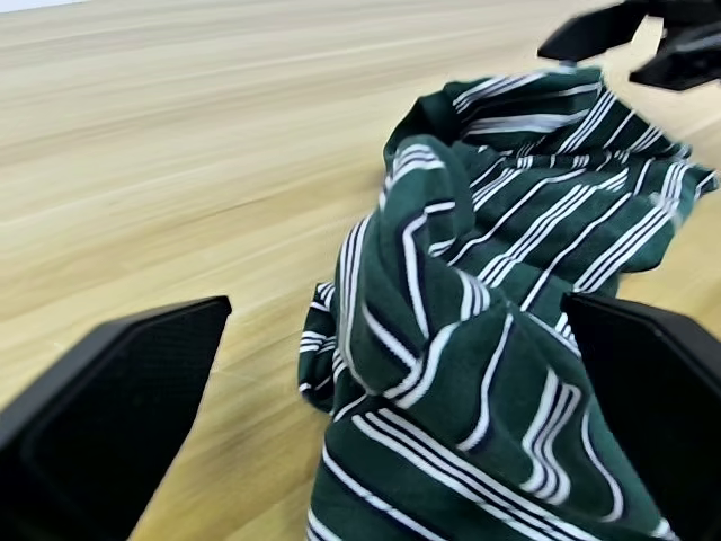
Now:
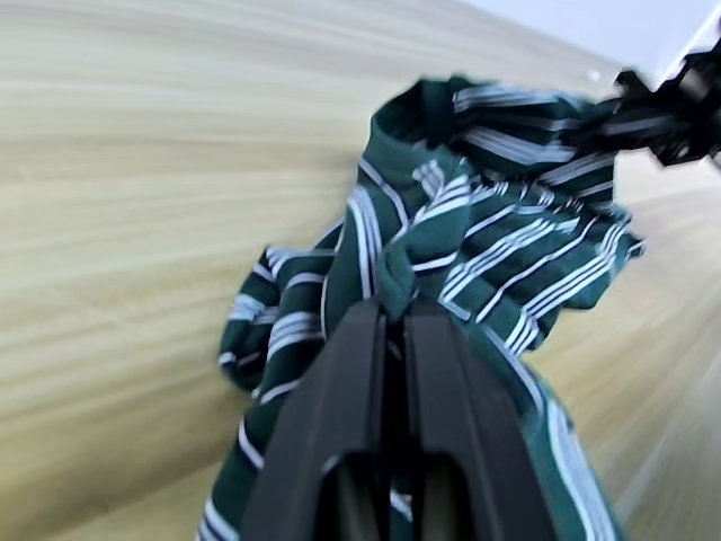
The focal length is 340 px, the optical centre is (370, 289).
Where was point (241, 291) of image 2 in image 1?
[305, 327]
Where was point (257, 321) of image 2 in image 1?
[322, 349]
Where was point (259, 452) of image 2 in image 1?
[344, 467]
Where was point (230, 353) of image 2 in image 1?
[306, 381]
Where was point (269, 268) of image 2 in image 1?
[322, 302]
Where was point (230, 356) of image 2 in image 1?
[306, 384]
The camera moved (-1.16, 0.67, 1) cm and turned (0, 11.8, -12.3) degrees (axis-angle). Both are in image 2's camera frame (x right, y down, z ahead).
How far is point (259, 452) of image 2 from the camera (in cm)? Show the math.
Same point in image 1: (344, 467)
Lens distortion: small
Without the rotation = (344, 467) rotated by (0, -11.8, 12.3) degrees = (232, 458)
Parallax in x = 232 − 259 = -27 px
Pixels from centre = 232 − 370 = -138 px
Depth = (focal length × move right − pixels from centre × move ahead) / parallax = (340 × (-1.16) − (-138) × 1) / (-27) = (-394.4 − (-138)) / (-27) = -256.4 / (-27) = 9.5 cm
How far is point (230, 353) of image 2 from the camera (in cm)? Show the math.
Same point in image 1: (306, 381)
Lens distortion: small
Without the rotation = (306, 381) rotated by (0, -11.8, 12.3) degrees = (210, 363)
Parallax in x = 210 − 230 = -20 px
Pixels from centre = 210 − 370 = -160 px
Depth = (focal length × move right − pixels from centre × move ahead) / parallax = (340 × (-1.16) − (-160) × 1) / (-20) = (-394.4 − (-160)) / (-20) = -234.4 / (-20) = 11.7 cm
